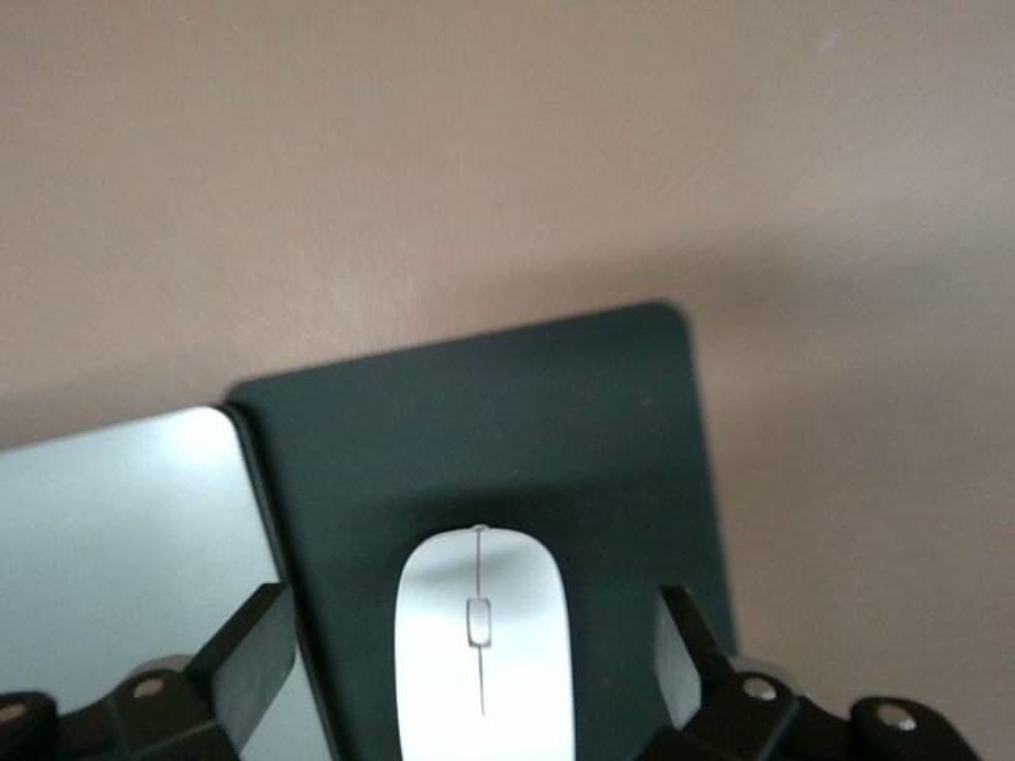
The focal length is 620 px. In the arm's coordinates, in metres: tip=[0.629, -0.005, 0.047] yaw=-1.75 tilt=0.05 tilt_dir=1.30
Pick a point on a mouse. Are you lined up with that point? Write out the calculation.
Mouse: at (481, 603)
Where the gripper would land: (485, 570)
Offset right in the picture ≈ -0.001 m
Offset up in the picture ≈ -0.010 m
Picture right, in the arm's axes = (cos(yaw), sin(yaw)) = (cos(-1.75), sin(-1.75)) = (-0.178, -0.984)
Picture up, in the arm's axes = (-sin(yaw), cos(yaw)) = (0.984, -0.178)
Move = offset right × picture right + offset up × picture up = -0.001 × (-0.178, -0.984) + (-0.010) × (0.984, -0.178) = (-0.010, 0.003) m
New position = tip + move = (0.629, -0.005) + (-0.010, 0.003) = (0.619, -0.002) m
Length of the move = √((-0.010)² + 0.003²) = 0.010 m
Lined up (within 0.02 m)? 0.010 < 0.02, so yes
